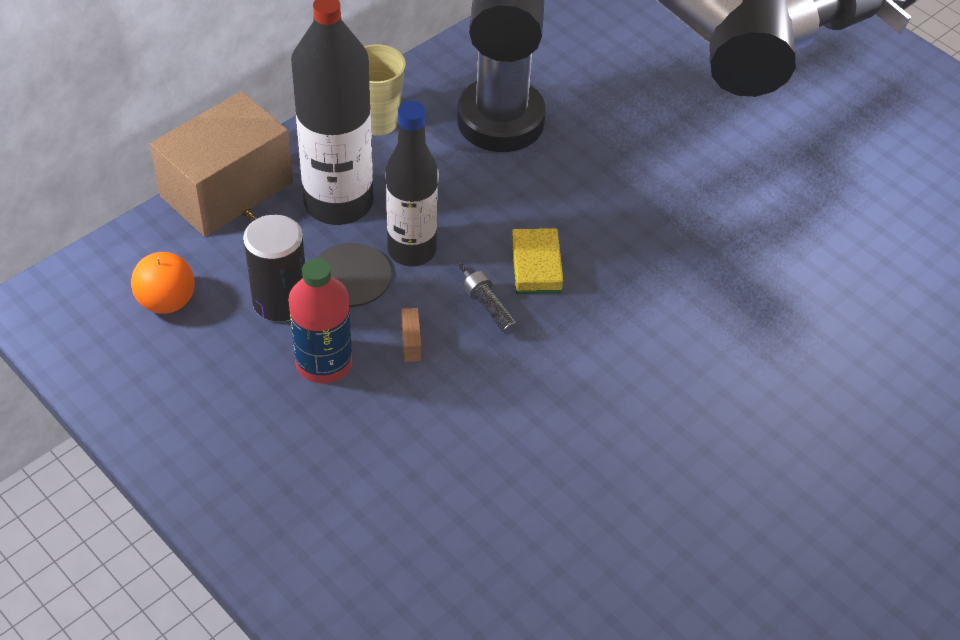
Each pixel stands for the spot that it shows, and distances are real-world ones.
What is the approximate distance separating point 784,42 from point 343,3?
3.636 ft

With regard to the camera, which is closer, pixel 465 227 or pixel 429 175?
pixel 429 175

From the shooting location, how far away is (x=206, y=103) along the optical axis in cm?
233.0

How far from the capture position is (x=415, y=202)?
5.523 feet

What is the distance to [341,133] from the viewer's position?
1.689 meters

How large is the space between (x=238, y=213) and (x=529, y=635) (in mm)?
664

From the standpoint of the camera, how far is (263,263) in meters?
1.626

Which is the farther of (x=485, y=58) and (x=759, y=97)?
(x=759, y=97)

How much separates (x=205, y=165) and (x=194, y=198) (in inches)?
1.66

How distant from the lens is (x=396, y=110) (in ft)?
6.196

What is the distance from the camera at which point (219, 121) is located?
1783mm

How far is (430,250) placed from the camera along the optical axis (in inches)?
69.49

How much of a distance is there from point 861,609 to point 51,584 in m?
1.461

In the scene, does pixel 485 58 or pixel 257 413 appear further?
pixel 485 58

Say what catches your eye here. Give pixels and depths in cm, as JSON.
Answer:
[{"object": "can", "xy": [273, 264], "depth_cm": 162.5}, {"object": "coaster", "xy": [359, 271], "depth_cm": 175.9}]

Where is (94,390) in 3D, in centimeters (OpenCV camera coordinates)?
(-43.5, 8.0, 164.1)

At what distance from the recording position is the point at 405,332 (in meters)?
1.671

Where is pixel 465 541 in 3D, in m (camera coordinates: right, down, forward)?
(-0.015, 0.234, 1.537)
